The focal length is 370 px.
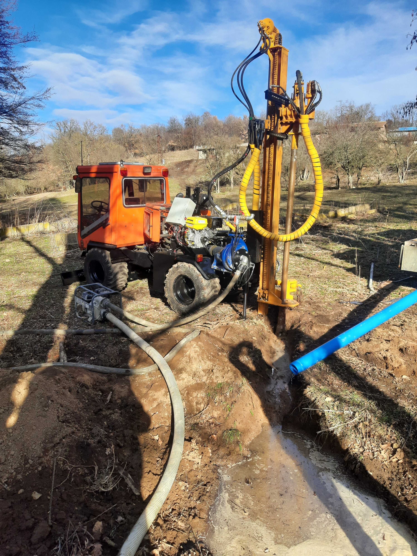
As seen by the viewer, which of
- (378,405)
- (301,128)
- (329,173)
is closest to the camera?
(378,405)

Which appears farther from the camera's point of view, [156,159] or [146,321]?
[156,159]

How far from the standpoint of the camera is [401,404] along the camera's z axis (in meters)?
3.72

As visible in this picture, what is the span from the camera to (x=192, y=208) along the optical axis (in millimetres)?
5547

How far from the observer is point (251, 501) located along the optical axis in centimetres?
300

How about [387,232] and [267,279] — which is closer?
[267,279]

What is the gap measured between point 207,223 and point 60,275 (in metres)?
3.35

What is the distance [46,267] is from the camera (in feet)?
29.1

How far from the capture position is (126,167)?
5.88 metres

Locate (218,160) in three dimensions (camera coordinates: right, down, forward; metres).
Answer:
(0.67, -7.77, 24.36)

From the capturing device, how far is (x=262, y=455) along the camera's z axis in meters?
3.51

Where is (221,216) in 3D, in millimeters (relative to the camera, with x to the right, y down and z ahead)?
(183, -860, 5109)

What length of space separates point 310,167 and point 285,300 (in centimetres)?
2450

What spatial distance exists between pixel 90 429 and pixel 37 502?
74cm

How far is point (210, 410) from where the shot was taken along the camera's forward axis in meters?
3.78

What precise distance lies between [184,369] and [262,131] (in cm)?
294

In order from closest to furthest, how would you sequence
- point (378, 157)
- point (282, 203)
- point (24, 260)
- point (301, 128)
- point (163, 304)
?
point (301, 128) < point (163, 304) < point (24, 260) < point (282, 203) < point (378, 157)

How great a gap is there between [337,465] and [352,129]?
28.5 meters

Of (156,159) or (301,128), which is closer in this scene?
(301,128)

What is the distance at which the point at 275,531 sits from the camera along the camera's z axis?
2744 millimetres

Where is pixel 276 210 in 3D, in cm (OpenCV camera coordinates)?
(88, -87, 474)

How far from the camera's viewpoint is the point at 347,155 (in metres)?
22.3

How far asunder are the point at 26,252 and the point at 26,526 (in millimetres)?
9638
